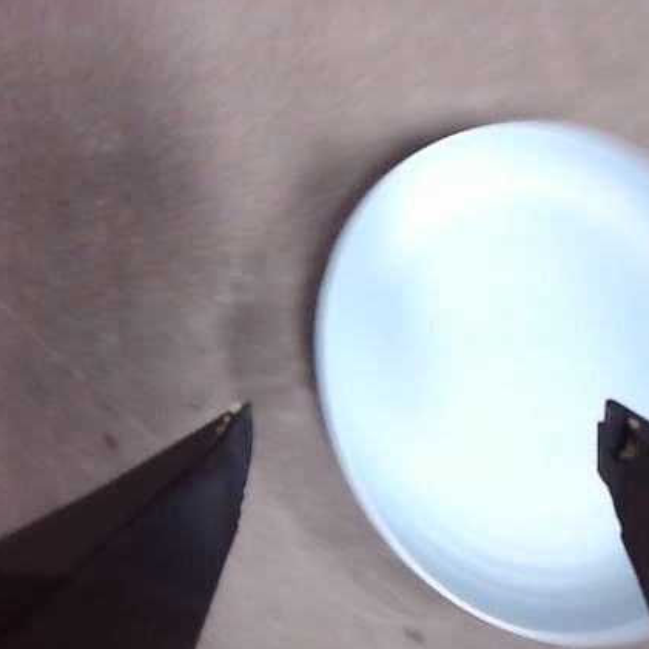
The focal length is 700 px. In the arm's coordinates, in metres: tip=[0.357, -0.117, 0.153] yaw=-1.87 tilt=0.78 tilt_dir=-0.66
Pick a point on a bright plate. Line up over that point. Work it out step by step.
Bright plate: at (529, 275)
Going straight down, the gripper lands at: (302, 487)
Offset right in the image ≈ 0.094 m
Offset up in the image ≈ 0.093 m
Image right, in the arm's axes = (cos(yaw), sin(yaw)) = (cos(-1.87), sin(-1.87)) = (-0.295, -0.956)
Image up, in the arm's axes = (-sin(yaw), cos(yaw)) = (0.956, -0.295)
Move = offset right × image right + offset up × image up = 0.094 × (-0.295, -0.956) + 0.093 × (0.956, -0.295) = (0.061, -0.117) m
Target = tip + move = (0.357, -0.117) + (0.061, -0.117) = (0.418, -0.234) m
Length of the move = √(0.061² + (-0.117)²) = 0.132 m
Lined up already (within 0.02 m)? 0.132 ≥ 0.02, so no
